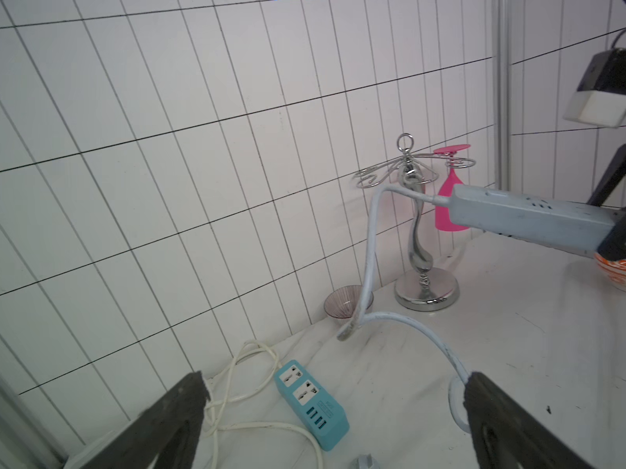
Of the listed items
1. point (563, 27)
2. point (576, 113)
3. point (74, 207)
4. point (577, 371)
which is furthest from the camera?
point (563, 27)

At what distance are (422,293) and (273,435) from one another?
1.279 ft

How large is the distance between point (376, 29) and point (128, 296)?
0.690 m

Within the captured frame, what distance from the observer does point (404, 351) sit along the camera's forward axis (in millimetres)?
476

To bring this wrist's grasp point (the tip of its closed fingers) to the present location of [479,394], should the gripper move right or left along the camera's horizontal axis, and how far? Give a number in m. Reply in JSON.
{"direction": "right", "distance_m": 0.047}

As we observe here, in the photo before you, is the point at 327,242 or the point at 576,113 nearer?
the point at 576,113

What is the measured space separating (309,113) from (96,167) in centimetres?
37.6

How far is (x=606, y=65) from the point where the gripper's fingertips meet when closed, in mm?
265

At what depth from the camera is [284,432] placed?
403 millimetres

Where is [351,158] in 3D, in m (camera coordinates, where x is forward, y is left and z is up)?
(0.591, -0.091, 0.160)

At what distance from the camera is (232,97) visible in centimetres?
48.7

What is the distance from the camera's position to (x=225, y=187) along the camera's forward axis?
517 mm

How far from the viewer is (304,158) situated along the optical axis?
0.555m

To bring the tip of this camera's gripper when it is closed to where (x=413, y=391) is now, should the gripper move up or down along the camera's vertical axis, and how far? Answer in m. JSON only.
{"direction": "down", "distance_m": 0.180}

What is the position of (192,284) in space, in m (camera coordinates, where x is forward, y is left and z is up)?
(0.532, 0.234, -0.093)

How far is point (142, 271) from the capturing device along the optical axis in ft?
1.632

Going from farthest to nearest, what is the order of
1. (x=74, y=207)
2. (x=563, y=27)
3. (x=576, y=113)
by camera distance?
(x=563, y=27) > (x=74, y=207) > (x=576, y=113)

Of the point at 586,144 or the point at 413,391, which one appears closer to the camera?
the point at 413,391

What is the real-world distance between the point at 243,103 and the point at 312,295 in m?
0.407

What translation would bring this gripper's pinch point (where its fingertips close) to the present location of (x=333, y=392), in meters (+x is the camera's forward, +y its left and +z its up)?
(0.346, -0.031, -0.198)

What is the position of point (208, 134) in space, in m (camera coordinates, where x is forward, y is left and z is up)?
(0.488, 0.186, 0.169)

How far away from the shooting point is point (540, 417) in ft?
1.067

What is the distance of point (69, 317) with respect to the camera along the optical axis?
1.550ft

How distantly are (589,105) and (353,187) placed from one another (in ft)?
1.451

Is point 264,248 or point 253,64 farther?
point 264,248

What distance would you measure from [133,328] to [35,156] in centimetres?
29.9

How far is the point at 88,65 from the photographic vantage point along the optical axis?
41.5 centimetres
